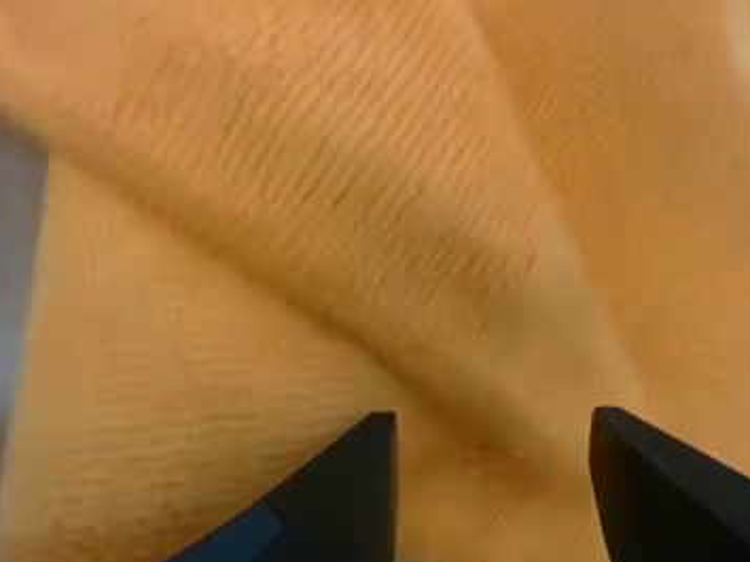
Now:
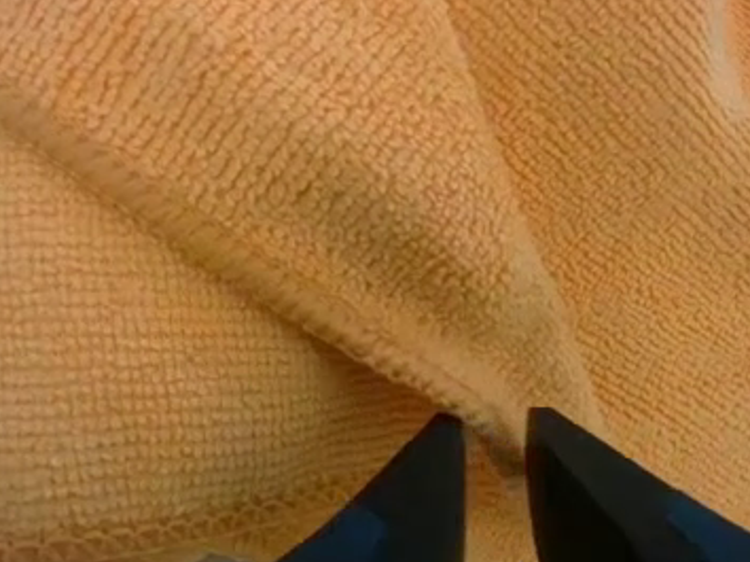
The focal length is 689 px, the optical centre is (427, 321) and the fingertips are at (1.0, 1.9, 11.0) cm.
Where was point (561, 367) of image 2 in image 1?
[598, 343]
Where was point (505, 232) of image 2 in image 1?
[535, 217]
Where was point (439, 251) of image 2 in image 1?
[473, 242]
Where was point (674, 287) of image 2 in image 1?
[707, 259]
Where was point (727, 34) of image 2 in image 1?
[748, 10]
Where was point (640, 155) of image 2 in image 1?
[668, 134]
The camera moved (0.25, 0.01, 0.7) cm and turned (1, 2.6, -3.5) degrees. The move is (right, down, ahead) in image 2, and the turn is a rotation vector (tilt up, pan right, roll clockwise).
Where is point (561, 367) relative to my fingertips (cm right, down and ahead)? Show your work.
Same point in image 1: (598, 343)
Lens distortion: small
With the camera's turn undone = (598, 343) rotated by (-1, -2.6, 3.5) degrees = (563, 364)
Disparity in y = 364 - 367 = -3 px, too small to triangulate
Depth ≈ 11.6 cm
Right of the camera = (x - centre x) * depth / focal length = (561 - 427) * 11.6 / 689 = 2.3 cm
Down from the camera = (y - centre y) * depth / focal length = (367 - 321) * 11.6 / 689 = 0.8 cm
From the fingertips = (right, down, depth) - fingertips = (2.3, 0.8, 11.6) - (1.0, 1.9, 11.0) = (1.3, -1.1, 0.6) cm
Is that point where the fingertips would close? maybe
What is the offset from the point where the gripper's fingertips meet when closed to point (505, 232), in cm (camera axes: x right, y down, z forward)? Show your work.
Same point in image 1: (535, 217)
Lens distortion: small
With the camera's turn undone = (535, 217) rotated by (-1, -2.6, 3.5) degrees = (509, 236)
Disparity in x = 509 - 505 = 4 px, too small to triangulate
Depth ≈ 10.5 cm
Right of the camera = (x - centre x) * depth / focal length = (505 - 427) * 10.5 / 689 = 1.2 cm
Down from the camera = (y - centre y) * depth / focal length = (232 - 321) * 10.5 / 689 = -1.4 cm
From the fingertips = (right, down, depth) - fingertips = (1.2, -1.4, 10.5) - (1.0, 1.9, 11.0) = (0.2, -3.3, -0.5) cm
Is that point where the fingertips would close? no
